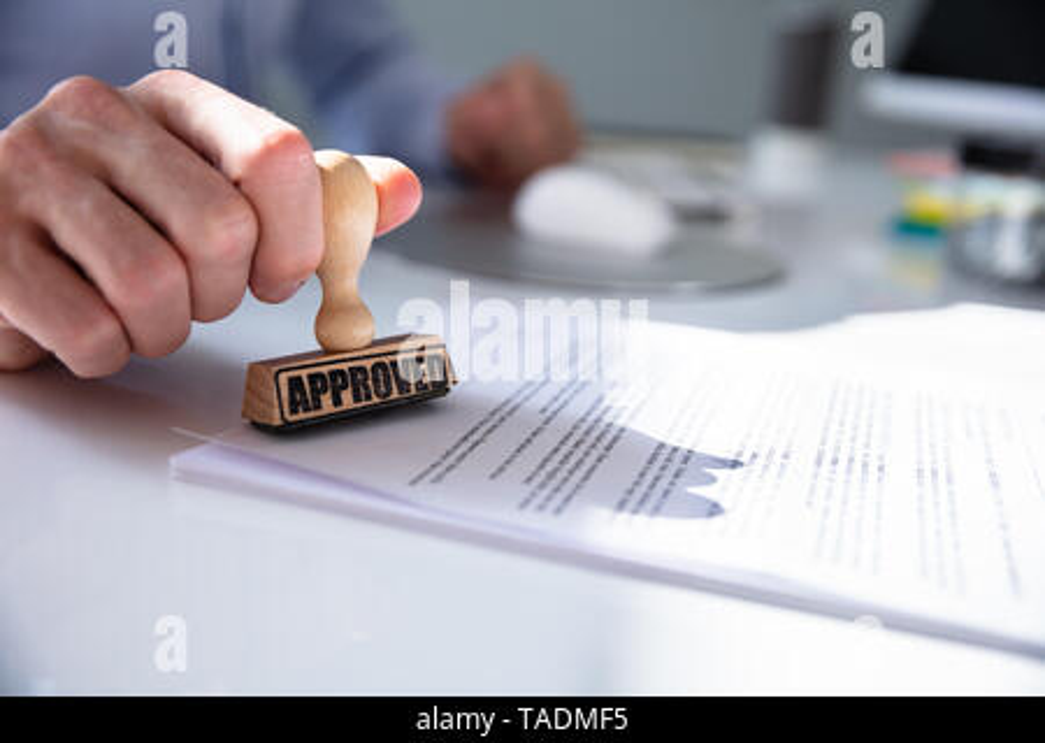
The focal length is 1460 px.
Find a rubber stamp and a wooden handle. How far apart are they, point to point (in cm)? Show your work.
Rubber stamp: pixel (344, 328), depth ≈ 45.6 cm
Wooden handle: pixel (344, 251), depth ≈ 45.4 cm
Offset across the image ≈ 2.4 cm
Depth offset = 45.6 − 45.4 = 0.2 cm
Distance = √(offset across the image² + depth offset²) = √(2.4² + 0.2²) = 2.4 cm
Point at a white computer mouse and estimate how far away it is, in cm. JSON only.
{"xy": [593, 212], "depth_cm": 77.0}
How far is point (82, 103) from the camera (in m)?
0.444
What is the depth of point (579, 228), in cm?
77.8
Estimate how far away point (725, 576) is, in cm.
38.3
